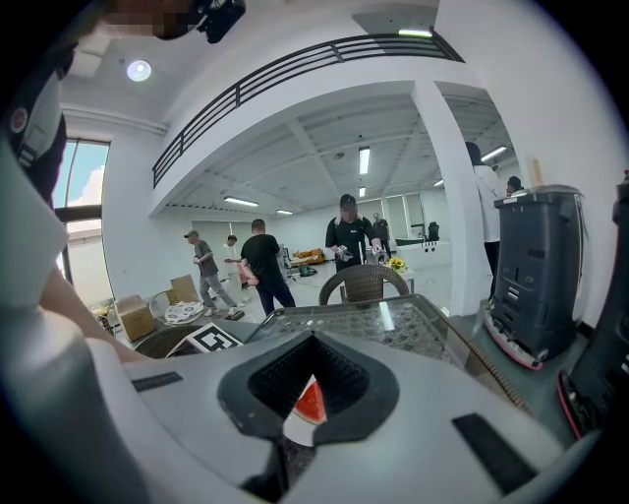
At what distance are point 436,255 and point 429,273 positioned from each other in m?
0.59

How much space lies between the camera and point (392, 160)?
3052mm

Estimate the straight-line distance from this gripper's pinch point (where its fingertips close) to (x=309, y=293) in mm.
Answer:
3443

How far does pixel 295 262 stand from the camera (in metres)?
5.72

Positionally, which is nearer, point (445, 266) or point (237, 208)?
point (445, 266)

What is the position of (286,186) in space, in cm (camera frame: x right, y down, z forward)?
(-77.6, -194.0, 377.2)

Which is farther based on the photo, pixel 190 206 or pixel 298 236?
pixel 298 236

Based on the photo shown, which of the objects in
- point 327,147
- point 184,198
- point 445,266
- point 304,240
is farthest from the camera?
point 304,240

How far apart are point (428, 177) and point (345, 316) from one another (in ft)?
19.60

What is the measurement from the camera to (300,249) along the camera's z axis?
19.850 feet

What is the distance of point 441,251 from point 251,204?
5.20 m

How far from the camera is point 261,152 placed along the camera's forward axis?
2.14m

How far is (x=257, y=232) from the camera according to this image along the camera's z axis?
1824 millimetres

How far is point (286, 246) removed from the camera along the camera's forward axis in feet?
20.14

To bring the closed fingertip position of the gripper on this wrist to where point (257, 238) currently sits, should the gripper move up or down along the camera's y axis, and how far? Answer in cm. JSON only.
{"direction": "up", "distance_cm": 28.5}

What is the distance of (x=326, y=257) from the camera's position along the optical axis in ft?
21.35

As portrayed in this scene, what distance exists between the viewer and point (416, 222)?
4.95m

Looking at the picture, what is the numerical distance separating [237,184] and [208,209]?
189.0 centimetres

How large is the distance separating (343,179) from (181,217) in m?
4.70

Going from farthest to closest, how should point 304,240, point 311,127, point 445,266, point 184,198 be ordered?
point 304,240
point 445,266
point 184,198
point 311,127

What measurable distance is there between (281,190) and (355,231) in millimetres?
3072

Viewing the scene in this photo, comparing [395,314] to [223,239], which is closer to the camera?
[395,314]

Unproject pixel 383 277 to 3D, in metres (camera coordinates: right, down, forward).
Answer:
(0.465, 0.130, 0.946)

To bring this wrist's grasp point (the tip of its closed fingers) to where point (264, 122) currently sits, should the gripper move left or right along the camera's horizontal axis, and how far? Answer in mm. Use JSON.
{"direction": "left", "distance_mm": 543}

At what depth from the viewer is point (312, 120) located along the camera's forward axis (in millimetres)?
1619

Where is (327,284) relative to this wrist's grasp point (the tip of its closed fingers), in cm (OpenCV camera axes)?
(9.6, 13.7, 91.7)

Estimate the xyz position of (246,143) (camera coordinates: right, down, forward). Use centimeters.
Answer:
(-103.3, -172.1, 178.6)
